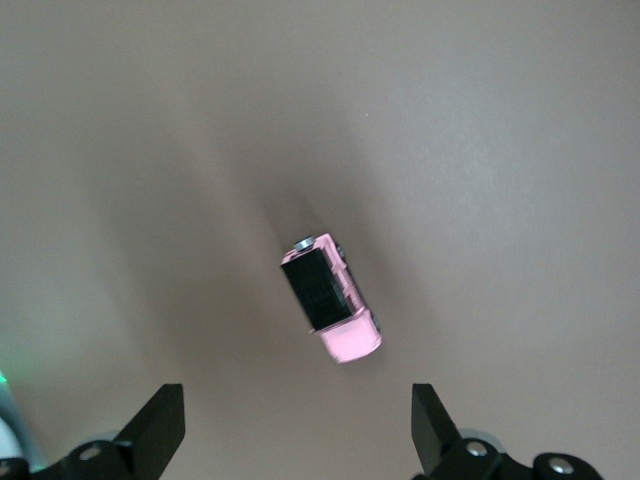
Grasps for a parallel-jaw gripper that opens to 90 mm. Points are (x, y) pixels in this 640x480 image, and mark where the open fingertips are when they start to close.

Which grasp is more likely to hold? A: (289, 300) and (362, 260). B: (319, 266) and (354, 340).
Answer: A

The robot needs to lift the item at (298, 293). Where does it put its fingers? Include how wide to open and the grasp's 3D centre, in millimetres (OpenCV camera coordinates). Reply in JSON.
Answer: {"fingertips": [[299, 308], [366, 278]], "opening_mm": 75, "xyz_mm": [9, 49, 385]}

